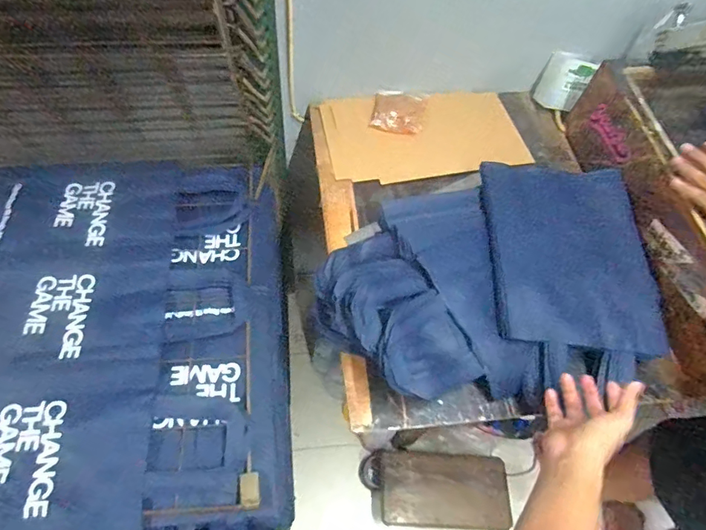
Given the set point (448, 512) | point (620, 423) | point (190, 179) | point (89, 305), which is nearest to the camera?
point (620, 423)

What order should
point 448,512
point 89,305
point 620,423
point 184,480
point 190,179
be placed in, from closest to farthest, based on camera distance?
point 620,423 < point 184,480 < point 89,305 < point 190,179 < point 448,512

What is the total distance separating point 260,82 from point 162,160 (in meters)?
0.272

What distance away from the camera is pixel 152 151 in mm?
861

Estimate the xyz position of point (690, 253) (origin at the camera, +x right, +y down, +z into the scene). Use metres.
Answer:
(0.503, -0.018, 0.708)

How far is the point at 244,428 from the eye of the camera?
636mm

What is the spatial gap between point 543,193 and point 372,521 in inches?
38.52

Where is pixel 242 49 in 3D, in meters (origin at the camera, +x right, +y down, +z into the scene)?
(-0.165, -0.320, 0.664)

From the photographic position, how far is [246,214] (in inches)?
32.93

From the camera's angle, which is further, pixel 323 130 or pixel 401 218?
pixel 323 130

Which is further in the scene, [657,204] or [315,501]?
[315,501]

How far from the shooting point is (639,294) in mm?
719

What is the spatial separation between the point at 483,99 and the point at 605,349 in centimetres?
57.3

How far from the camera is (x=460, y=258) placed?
0.728 metres

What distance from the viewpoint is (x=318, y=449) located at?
131.5 cm

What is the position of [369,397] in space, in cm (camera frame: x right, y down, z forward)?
(2.2, 19.6, 67.4)

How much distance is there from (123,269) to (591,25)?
41.52 inches

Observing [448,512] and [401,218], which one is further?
[448,512]

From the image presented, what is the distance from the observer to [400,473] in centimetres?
125.9

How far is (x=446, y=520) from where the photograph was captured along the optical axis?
1.209 meters

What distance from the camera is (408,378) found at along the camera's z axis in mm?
603

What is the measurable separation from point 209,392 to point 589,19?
1.045 m

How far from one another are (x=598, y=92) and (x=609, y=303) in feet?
1.474
